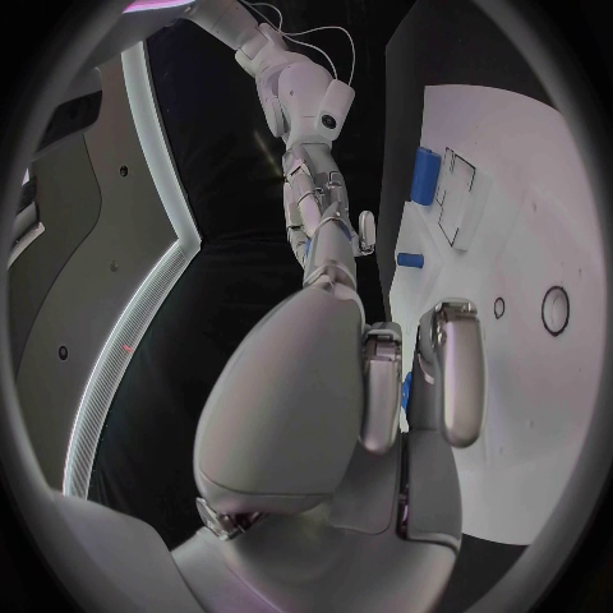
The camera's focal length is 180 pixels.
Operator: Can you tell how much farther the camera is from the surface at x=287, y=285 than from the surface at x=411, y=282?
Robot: Approximately 84.5 cm.
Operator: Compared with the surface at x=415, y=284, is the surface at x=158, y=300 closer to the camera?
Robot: No.
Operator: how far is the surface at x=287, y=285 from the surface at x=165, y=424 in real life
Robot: Approximately 104.3 cm.
